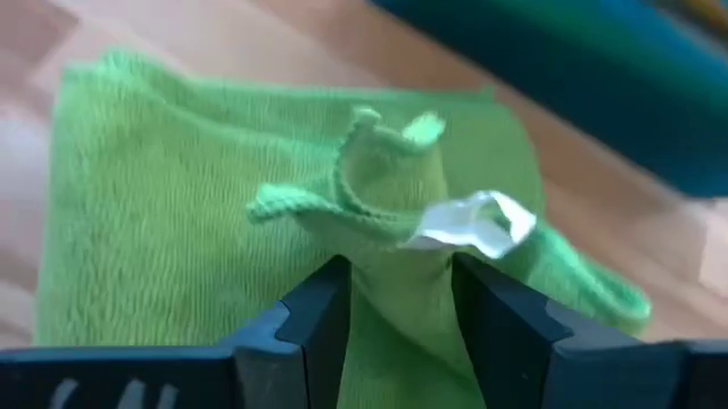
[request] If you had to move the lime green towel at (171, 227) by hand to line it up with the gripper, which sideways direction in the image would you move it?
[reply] Right
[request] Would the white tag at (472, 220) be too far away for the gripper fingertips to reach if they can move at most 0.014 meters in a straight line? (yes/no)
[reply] Yes
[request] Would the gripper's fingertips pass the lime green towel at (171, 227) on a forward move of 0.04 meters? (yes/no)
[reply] Yes
